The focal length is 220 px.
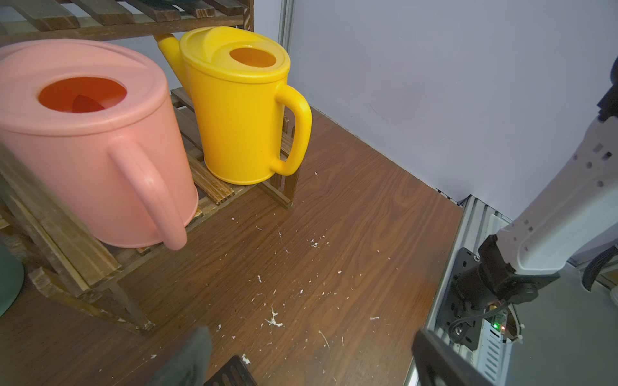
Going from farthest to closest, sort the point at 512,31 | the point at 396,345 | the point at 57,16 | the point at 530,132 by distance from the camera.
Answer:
the point at 530,132
the point at 512,31
the point at 396,345
the point at 57,16

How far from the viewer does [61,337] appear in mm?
272

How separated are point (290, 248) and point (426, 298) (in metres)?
0.276

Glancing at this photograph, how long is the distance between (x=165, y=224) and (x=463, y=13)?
2.110ft

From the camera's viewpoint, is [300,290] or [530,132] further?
[530,132]

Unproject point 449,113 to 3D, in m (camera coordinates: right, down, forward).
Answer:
(0.354, -0.223, 0.544)

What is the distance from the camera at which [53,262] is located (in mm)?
182

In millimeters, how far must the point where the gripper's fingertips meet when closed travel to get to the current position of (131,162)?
137

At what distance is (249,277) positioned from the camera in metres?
0.371

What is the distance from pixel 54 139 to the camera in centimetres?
11.6

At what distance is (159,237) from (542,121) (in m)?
0.702

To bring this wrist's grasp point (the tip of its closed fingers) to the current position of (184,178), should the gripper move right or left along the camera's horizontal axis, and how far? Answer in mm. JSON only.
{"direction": "left", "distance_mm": 109}

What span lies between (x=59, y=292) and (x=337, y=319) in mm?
329

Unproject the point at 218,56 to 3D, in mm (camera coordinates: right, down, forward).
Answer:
(-79, -125, 190)

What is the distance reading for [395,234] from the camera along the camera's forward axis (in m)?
0.504

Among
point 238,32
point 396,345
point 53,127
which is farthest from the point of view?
point 396,345

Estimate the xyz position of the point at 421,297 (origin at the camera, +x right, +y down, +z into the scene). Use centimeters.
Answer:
(21.7, 16.1, 41.9)

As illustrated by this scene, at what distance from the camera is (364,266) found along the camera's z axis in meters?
0.432

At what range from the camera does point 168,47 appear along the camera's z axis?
8.65 inches

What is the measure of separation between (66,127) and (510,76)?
675 mm

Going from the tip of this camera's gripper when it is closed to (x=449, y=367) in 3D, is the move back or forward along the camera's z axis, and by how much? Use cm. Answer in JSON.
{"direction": "back", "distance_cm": 2.6}

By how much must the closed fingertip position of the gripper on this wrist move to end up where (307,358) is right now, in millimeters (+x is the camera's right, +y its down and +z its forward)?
(-2, 156, 222)

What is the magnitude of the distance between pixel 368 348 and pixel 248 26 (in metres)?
0.456

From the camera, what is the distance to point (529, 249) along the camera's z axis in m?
0.266

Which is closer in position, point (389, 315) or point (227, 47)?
point (227, 47)

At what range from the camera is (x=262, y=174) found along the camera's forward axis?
10.53 inches

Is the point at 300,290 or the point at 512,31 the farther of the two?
the point at 512,31
